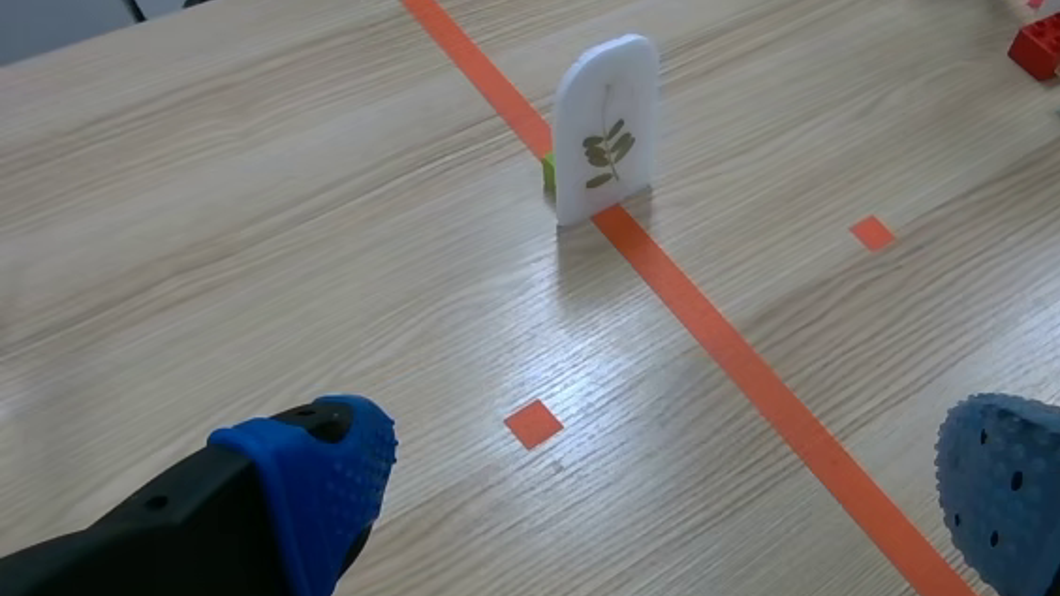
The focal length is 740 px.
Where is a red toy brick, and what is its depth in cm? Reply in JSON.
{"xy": [1042, 44], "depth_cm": 46.8}
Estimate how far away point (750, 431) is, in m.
0.345
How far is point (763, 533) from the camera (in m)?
0.321
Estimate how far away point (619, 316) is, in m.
0.375
